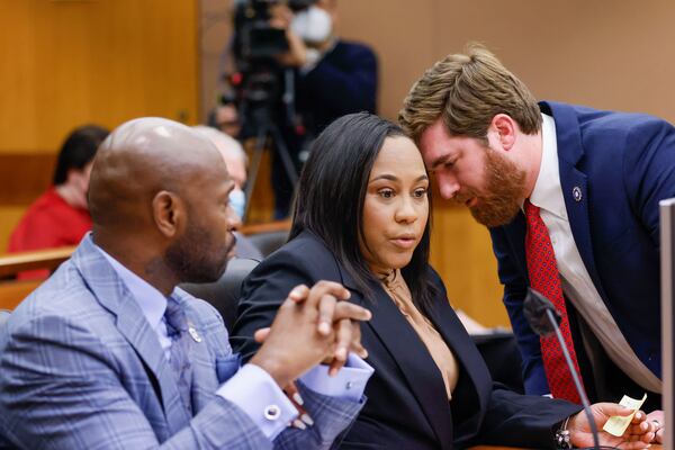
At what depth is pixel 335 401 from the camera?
10.6 ft

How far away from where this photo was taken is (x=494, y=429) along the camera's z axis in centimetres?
436

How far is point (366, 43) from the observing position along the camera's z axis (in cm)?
1356

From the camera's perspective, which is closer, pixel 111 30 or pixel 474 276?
pixel 474 276

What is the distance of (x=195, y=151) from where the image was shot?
10.0 ft

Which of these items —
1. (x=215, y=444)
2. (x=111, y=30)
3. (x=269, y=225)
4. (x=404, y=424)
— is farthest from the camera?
(x=111, y=30)

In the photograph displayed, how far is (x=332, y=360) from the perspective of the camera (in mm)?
3084

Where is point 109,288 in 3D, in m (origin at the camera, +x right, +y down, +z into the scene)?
(-0.33, 0.09, 2.98)

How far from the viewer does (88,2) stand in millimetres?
14953

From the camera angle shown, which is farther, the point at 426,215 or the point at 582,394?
the point at 426,215

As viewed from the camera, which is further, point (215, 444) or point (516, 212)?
point (516, 212)

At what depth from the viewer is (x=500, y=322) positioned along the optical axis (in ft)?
40.5

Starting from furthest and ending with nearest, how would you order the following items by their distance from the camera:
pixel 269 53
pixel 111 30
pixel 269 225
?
pixel 111 30 > pixel 269 53 > pixel 269 225

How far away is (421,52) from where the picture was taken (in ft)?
43.2

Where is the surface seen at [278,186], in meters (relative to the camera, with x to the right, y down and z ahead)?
(-0.37, -0.24, 12.91)

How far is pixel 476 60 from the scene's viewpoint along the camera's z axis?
5121 millimetres

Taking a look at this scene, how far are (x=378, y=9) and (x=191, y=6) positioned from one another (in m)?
2.07

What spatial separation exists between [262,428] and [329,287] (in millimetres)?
233

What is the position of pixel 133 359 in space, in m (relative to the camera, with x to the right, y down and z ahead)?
(-0.29, 0.19, 2.93)

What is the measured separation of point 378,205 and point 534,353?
4.36 feet

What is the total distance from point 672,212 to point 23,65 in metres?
12.4

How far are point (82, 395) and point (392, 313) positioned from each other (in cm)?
141

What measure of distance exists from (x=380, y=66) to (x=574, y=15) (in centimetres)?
200
